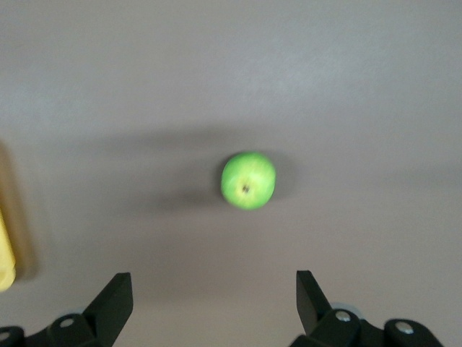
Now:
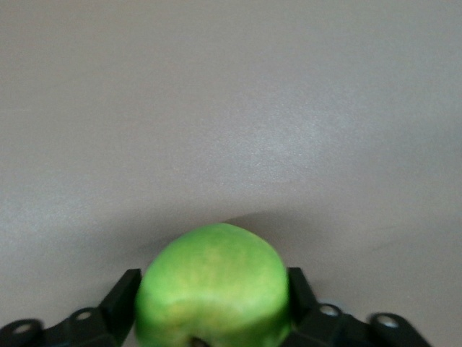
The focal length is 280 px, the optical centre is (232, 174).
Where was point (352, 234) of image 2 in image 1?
[306, 165]
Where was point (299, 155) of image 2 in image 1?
[294, 129]
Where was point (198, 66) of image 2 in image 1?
[259, 80]
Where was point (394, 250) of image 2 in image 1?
[321, 174]
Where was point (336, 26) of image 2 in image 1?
[324, 75]
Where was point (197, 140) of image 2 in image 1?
[252, 114]
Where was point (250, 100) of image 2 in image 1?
[279, 101]
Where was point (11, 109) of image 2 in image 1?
[170, 81]
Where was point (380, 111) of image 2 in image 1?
[332, 118]
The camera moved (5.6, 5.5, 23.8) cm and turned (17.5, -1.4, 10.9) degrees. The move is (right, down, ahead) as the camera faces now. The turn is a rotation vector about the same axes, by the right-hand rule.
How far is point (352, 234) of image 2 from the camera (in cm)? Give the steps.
Same point in image 1: (306, 165)
Lens distortion: small
Corrected for the turn = (306, 165) rotated by (-17.5, 1.4, -10.9) degrees = (321, 237)
Shift in x = 321 - 352 = -31 px
Pixels from centre = 321 - 232 = 89 px
Depth = (focal length * move right - pixels from centre * move ahead) / shift = (280 * 5.6 - 89 * 23.8) / (-31) = (1568 - 2118.2) / (-31) = -550.2 / (-31) = 17.7 cm
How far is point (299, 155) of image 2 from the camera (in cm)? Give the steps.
Same point in image 1: (294, 129)
Lens distortion: small
Corrected for the turn = (294, 129) rotated by (-17.5, 1.4, -10.9) degrees = (299, 203)
Shift in y = 203 - 155 = 48 px
Pixels from centre = 203 - 174 = 29 px
Depth = (focal length * move down - pixels from centre * move ahead) / shift = (280 * 5.5 - 29 * 23.8) / 48 = (1540 - 690.2) / 48 = 849.8 / 48 = 17.7 cm
